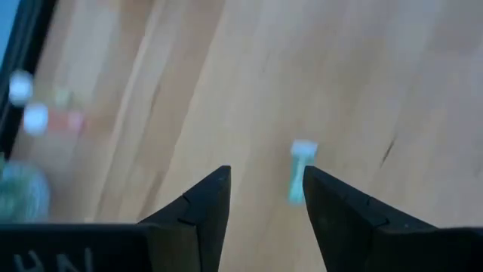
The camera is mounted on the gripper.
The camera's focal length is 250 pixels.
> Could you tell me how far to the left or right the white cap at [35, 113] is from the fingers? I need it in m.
Left by 0.248 meters.
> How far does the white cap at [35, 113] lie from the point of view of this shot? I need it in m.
0.277 meters.
